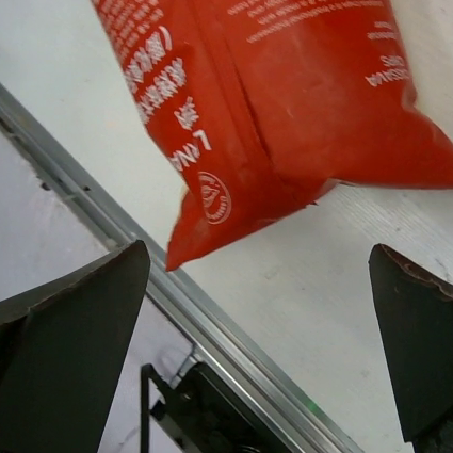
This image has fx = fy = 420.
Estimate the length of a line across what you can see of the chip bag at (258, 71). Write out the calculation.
Real span ≈ 13.4 cm
Edge pixels: (138, 109), (396, 28)
Span in pixels = √((396 − 138)² + (109 − 28)²) = 270 px
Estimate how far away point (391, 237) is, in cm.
25.3
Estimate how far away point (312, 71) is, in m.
0.167
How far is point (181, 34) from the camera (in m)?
0.179
